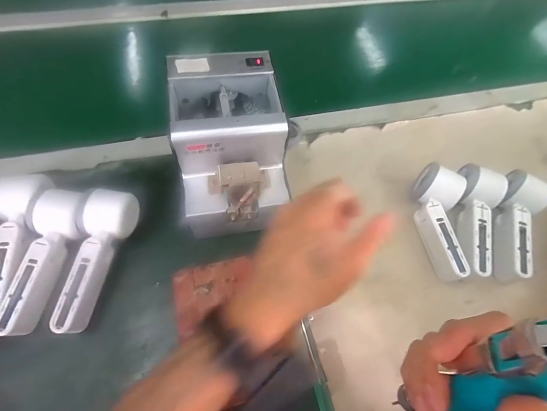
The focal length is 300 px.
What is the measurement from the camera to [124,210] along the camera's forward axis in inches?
14.45

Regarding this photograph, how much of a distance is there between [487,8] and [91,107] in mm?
1571

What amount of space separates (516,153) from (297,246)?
494 millimetres

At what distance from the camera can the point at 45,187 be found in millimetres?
369

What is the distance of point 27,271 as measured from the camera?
0.324m

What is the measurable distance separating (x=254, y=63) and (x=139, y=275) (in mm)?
289

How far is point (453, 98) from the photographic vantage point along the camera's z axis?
1.801 feet

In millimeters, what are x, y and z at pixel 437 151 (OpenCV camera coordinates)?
(270, -89, 499)

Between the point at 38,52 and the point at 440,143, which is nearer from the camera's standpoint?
the point at 440,143

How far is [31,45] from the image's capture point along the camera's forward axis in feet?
1.998

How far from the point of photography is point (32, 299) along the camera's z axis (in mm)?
323

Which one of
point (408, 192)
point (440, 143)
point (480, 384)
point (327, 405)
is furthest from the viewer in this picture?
point (440, 143)

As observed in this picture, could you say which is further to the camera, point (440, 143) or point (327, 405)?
point (440, 143)

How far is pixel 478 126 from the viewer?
0.528 metres

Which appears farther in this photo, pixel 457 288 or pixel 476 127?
pixel 476 127

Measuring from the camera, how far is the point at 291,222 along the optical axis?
0.859 ft

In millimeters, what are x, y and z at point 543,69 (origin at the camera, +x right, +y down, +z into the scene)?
(1148, -576, 1288)

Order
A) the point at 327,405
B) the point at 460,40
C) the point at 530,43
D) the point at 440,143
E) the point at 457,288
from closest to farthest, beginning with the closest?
the point at 327,405 → the point at 457,288 → the point at 440,143 → the point at 530,43 → the point at 460,40

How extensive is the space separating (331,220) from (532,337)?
0.493ft

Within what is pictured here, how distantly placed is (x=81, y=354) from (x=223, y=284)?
0.591 feet

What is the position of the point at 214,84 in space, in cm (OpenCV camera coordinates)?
(-6.9, -14.1, 35.0)

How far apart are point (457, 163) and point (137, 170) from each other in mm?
506

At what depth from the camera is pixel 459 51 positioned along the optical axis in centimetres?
147.4
